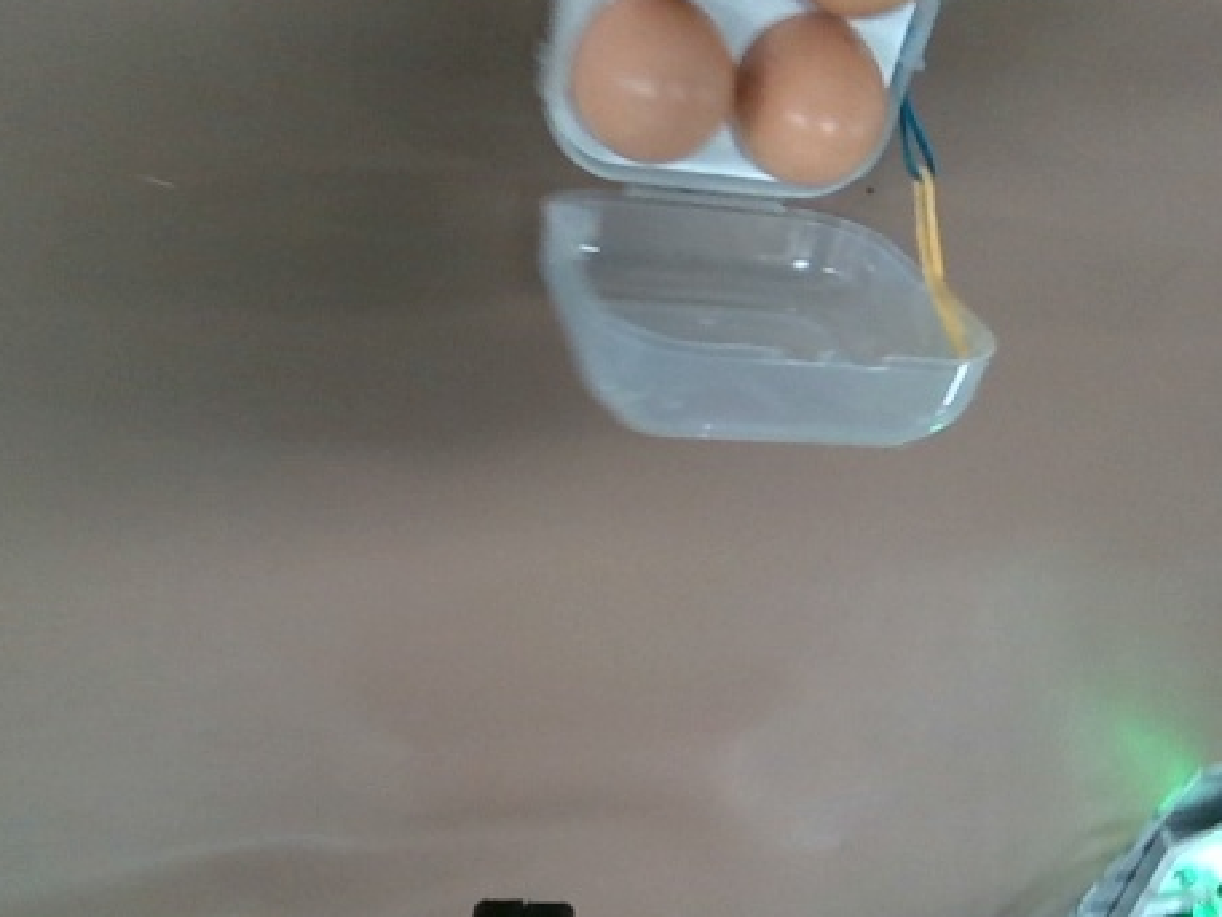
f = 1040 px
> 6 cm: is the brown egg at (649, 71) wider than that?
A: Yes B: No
B: No
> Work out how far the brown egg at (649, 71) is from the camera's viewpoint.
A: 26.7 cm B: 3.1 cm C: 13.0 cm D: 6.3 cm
A: 26.7 cm
